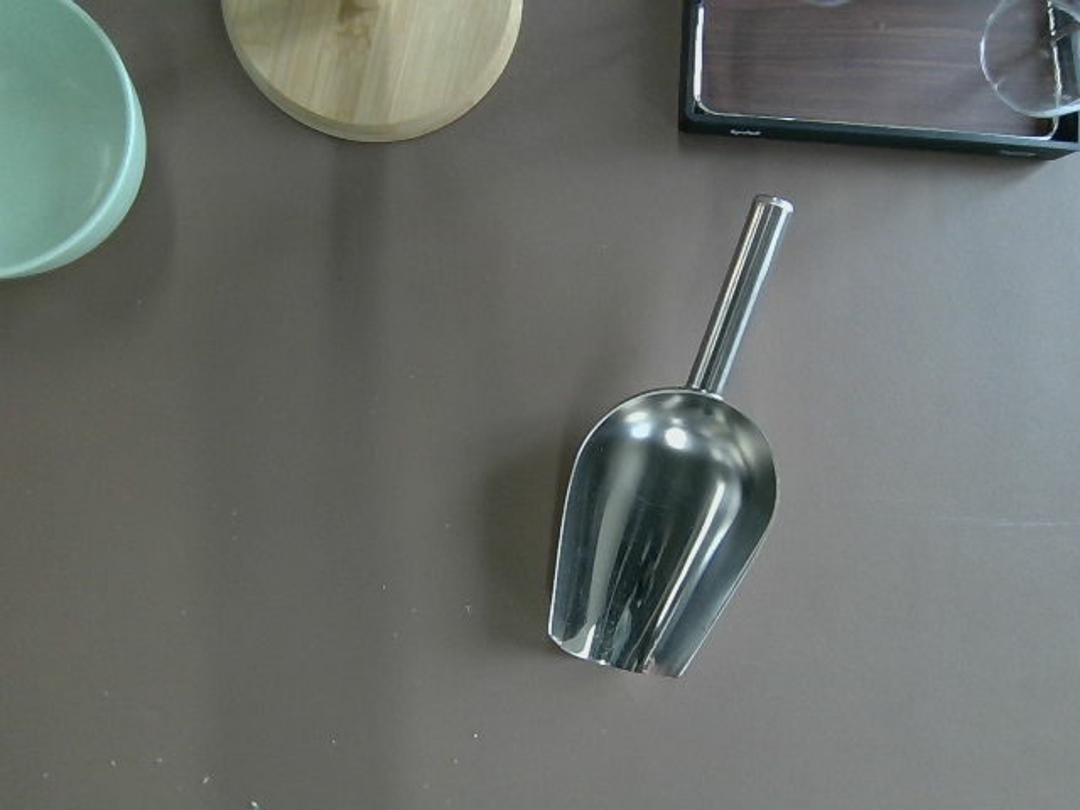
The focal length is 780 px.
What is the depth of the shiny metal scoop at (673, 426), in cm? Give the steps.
Physical size ≈ 7.5 cm
Edge pixels: (613, 410), (771, 453)
Size in the image = √((771 - 613)² + (453 - 410)²) = 164 px
Distance from the camera = focal length · physical size / size in the image = 780 · 7.5 / 164 = 35.7 cm
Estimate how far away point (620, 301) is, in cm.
40.0
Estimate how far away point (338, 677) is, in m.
0.386
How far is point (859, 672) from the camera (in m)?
0.402
